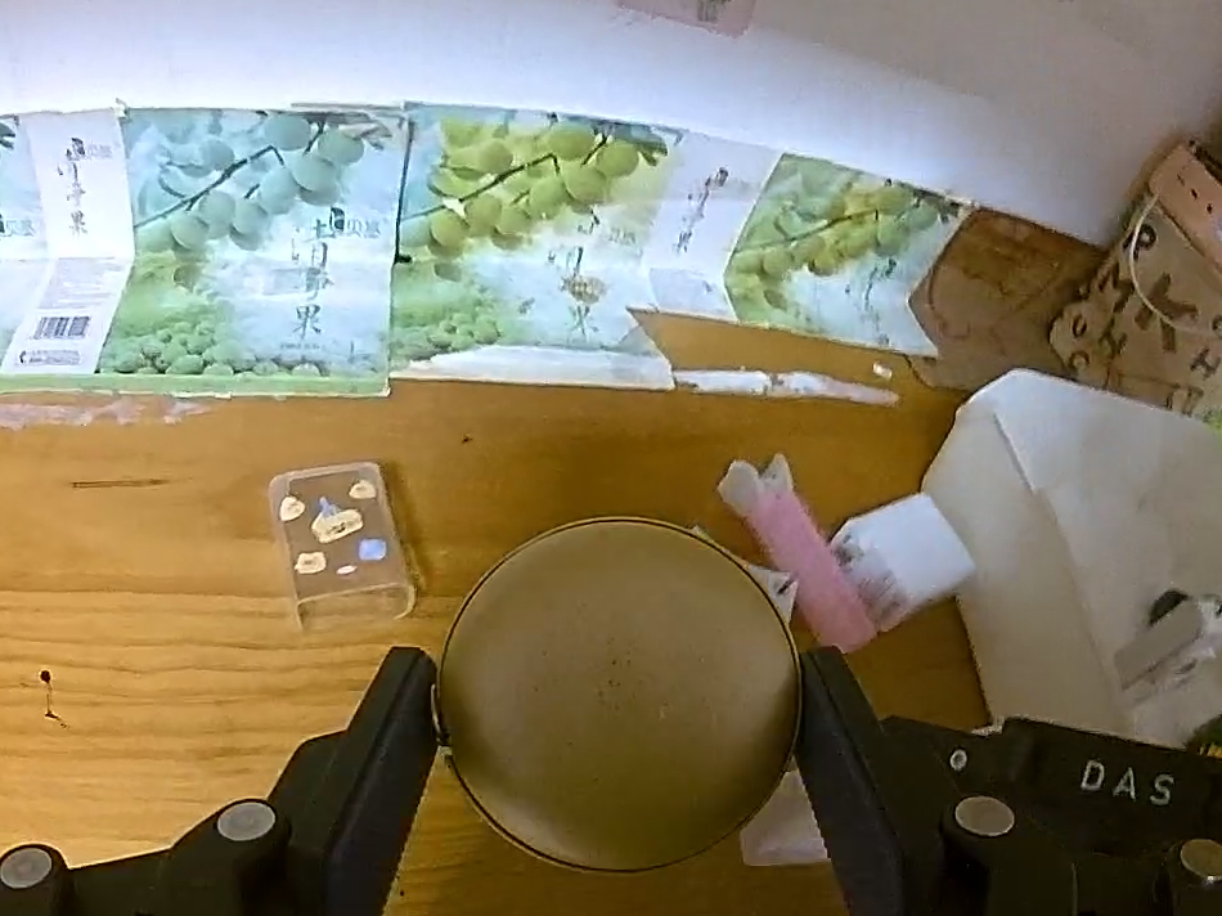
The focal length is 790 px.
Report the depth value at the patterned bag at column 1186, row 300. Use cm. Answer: 45.0 cm
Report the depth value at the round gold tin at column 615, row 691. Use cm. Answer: 10.5 cm
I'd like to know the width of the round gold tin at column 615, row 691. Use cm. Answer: 5.1 cm
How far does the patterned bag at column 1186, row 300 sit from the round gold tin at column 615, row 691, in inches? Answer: 22.1 in
